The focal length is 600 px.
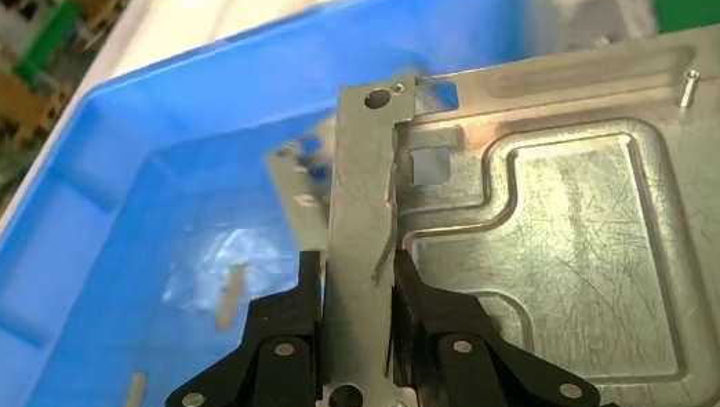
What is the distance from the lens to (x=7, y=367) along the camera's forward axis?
1.343 feet

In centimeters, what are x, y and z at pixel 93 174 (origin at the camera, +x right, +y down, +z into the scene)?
(-23.1, -2.5, 50.7)

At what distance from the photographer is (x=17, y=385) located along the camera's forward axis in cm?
41.1

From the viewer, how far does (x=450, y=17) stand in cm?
36.6

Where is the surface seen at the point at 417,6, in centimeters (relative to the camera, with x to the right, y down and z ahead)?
(3.3, -11.6, 36.9)

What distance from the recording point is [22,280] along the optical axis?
0.438 m

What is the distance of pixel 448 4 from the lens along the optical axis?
35.8 centimetres

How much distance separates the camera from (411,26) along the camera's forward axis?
38.4 centimetres

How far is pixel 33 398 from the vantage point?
415 millimetres

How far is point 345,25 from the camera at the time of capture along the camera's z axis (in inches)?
15.97

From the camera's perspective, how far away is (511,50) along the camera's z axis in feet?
0.997
